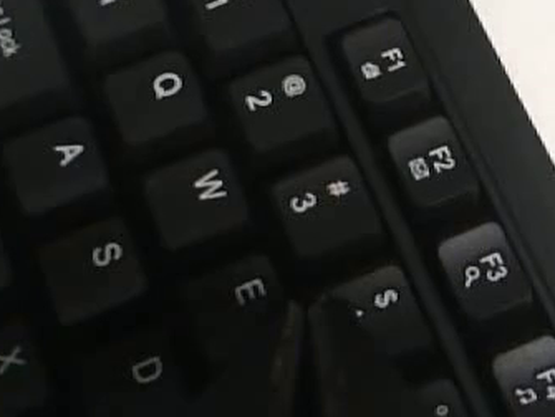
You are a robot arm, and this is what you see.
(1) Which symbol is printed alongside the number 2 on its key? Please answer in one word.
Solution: @
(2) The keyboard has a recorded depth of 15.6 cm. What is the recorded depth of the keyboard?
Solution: 15.6 cm
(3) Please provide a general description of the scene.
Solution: The photograph shows a close-up of part of a black keyboard with white characters, seen rotated so that its rows run diagonally. Letter keys are on the left, number keys are in the middle, and function keys are on the right. Dark, blurred shapes partly cover the keys at the bottom, and a pale surface is visible in the upper right corner.
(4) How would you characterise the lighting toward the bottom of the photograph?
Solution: Dim and shadowy
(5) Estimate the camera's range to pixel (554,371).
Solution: roughly 0.126 meters
